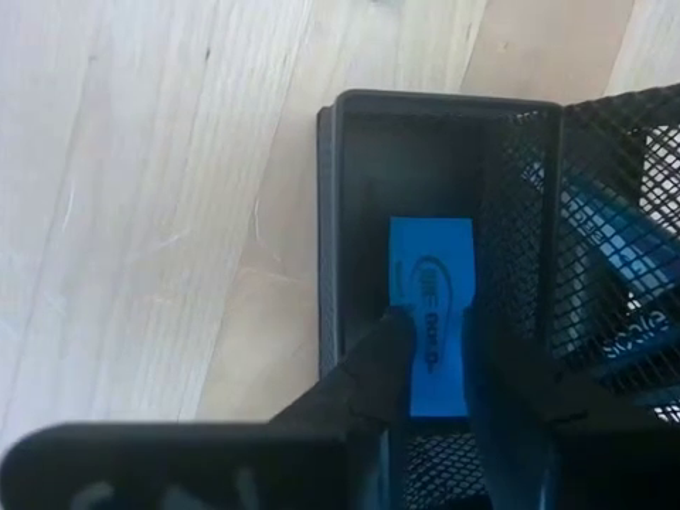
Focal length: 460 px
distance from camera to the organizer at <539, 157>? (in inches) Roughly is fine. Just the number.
5
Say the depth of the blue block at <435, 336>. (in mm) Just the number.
95
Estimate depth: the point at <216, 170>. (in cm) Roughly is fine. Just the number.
13
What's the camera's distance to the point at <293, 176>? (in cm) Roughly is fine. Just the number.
13
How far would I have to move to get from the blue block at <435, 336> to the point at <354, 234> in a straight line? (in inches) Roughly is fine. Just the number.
2
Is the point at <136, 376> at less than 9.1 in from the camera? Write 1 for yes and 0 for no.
1
